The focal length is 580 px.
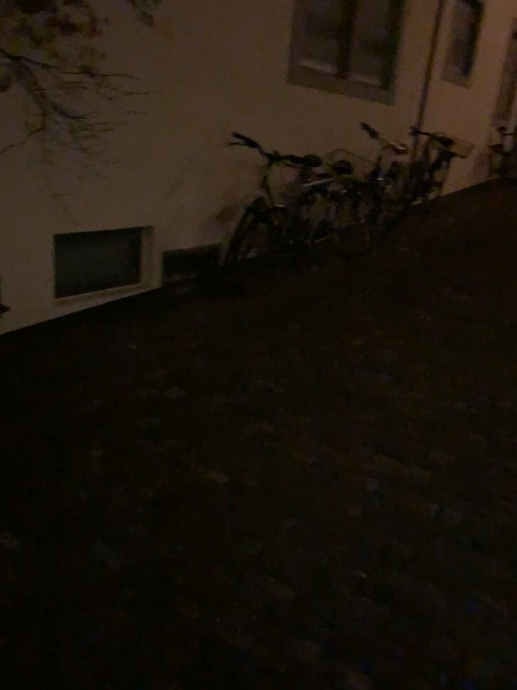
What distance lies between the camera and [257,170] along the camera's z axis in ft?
15.0

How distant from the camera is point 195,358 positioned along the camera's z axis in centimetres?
330

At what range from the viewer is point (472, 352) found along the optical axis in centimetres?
347

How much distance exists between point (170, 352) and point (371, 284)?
79.9 inches

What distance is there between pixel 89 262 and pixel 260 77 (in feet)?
6.51

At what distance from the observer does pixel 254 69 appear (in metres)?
4.28

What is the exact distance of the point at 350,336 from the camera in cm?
366

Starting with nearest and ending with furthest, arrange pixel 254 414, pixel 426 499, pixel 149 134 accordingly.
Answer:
pixel 426 499 < pixel 254 414 < pixel 149 134

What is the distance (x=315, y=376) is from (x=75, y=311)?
5.22ft

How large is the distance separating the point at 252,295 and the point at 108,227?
1.22 meters

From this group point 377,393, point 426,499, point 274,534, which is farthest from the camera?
point 377,393

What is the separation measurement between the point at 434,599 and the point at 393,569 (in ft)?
0.51

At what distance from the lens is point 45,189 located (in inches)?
123

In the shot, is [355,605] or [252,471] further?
[252,471]

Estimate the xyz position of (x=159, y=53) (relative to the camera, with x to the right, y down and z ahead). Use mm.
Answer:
(-587, -1735, 3405)

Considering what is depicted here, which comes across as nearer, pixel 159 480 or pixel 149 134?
pixel 159 480

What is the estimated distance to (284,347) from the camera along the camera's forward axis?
11.4 feet

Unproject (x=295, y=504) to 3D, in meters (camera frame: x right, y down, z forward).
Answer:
(0.14, 0.59, 2.14)

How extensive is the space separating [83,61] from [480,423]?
262 cm

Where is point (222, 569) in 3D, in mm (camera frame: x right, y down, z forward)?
(-114, 713, 1838)

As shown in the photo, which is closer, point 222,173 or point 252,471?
point 252,471

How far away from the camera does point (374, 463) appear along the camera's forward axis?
2.39m

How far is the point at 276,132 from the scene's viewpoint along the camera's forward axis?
4.57 metres
